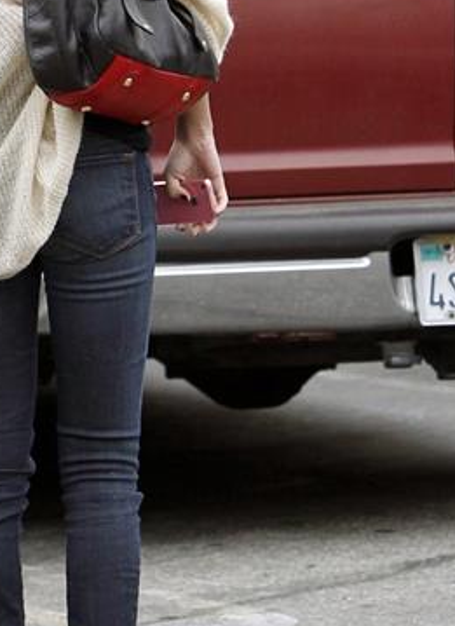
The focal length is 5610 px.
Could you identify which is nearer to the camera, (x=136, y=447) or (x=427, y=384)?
(x=136, y=447)

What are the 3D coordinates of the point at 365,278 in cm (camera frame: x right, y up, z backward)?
(29, 7, -1170)

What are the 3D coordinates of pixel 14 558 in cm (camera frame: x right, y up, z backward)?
(-30, -35, -802)

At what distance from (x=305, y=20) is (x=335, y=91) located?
0.57ft

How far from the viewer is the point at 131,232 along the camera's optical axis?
7.87m

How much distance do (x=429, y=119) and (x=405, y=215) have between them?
0.71 feet

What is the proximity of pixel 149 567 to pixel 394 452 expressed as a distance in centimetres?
294

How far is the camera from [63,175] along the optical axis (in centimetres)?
774

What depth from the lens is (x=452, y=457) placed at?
47.0 ft

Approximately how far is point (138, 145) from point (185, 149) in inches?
10.5

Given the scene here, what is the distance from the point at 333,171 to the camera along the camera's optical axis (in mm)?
11721

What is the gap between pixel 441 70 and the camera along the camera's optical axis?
11.8 metres

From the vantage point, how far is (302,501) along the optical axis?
13.2 m

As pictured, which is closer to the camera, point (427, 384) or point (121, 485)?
point (121, 485)

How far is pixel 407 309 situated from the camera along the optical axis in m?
11.8

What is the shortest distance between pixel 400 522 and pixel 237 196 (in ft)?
4.01

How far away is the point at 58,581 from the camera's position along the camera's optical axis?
1144 cm

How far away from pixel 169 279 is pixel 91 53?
12.7ft

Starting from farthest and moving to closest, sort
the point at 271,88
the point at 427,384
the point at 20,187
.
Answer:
the point at 427,384 → the point at 271,88 → the point at 20,187

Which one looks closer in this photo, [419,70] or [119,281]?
[119,281]

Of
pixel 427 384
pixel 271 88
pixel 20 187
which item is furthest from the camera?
pixel 427 384

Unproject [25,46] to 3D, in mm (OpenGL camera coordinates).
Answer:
(-279, 367, -7725)

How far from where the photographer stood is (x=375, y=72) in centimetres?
1170
